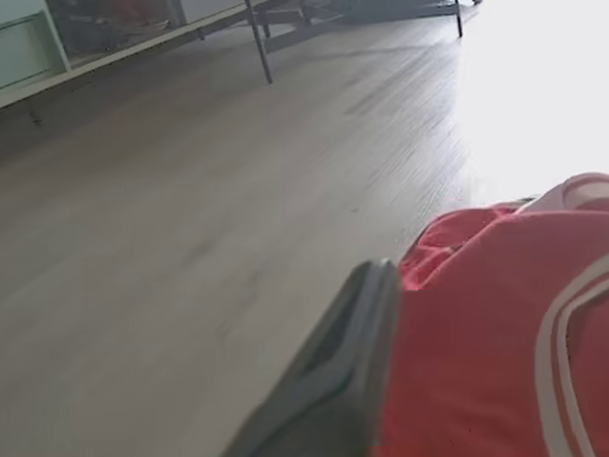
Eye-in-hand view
Depth reading at the point at (x=153, y=181), in centimeters? Round it. Answer: 179 cm
What's the z-distance of the point at (x=176, y=329) from the camera, in centimeters? Round it. Answer: 120 cm
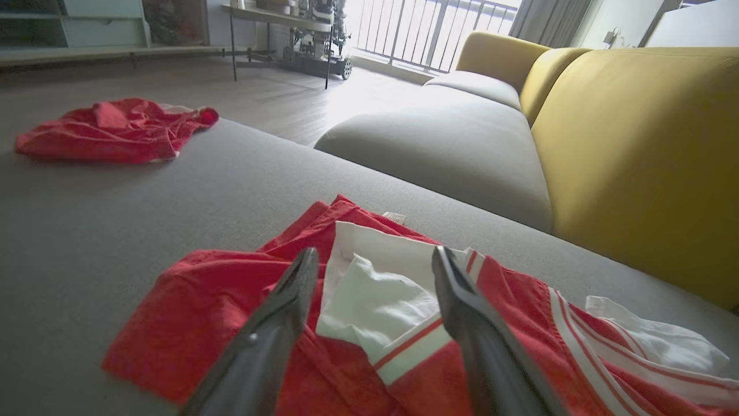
Depth reading at the point at (x=551, y=86), in centimeters? Round it. Answer: 135 cm
What's the z-distance of the point at (x=154, y=170) from the camera, in centimeters? Round it. Answer: 34 cm
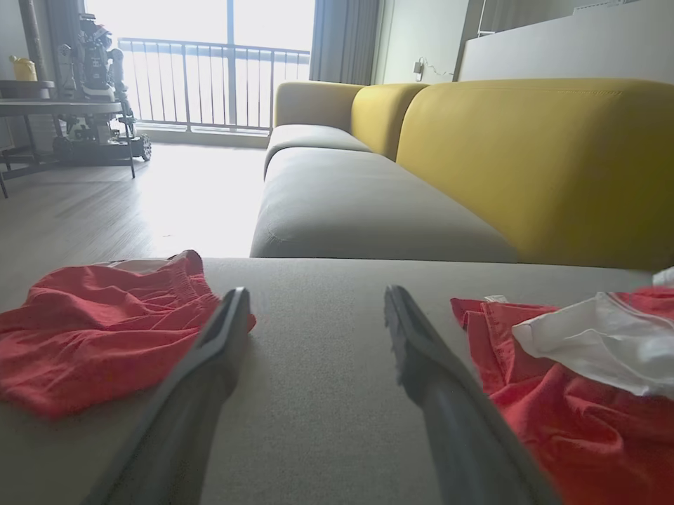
Depth reading at the point at (x=180, y=219), in centimeters? Round it. Answer: 159 cm
What's the z-distance of the point at (x=211, y=57) from the camera, in centimeters? Round it. Answer: 317 cm
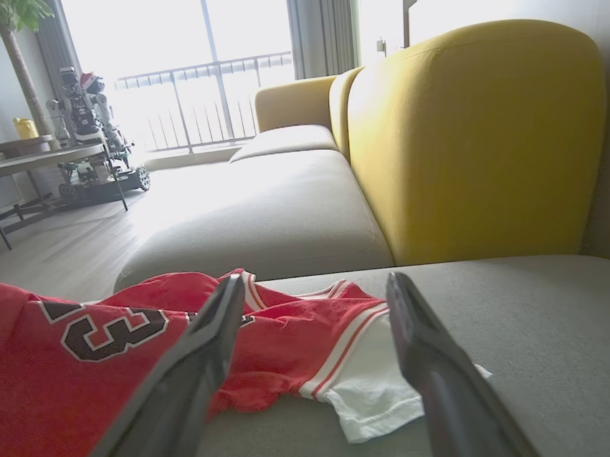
Depth reading at the point at (x=241, y=85), in centimeters? Round it. Answer: 353 cm
What's the z-distance of the point at (x=575, y=167) from the camera, in centimeters? Round it. Answer: 52 cm
